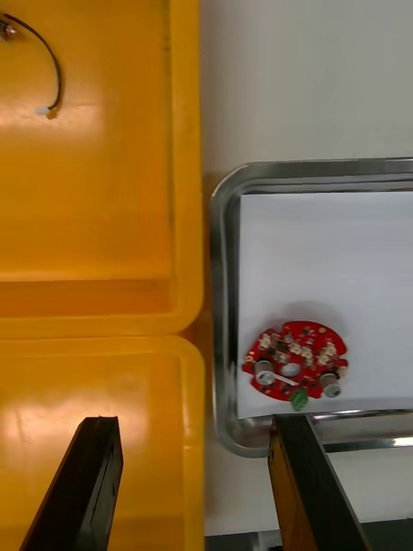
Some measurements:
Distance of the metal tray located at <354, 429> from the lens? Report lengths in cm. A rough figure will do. 32 cm.
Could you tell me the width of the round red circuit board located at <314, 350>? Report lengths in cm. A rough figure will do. 9 cm.
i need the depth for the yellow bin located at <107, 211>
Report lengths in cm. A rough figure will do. 27 cm.
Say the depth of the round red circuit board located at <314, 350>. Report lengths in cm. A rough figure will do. 30 cm.
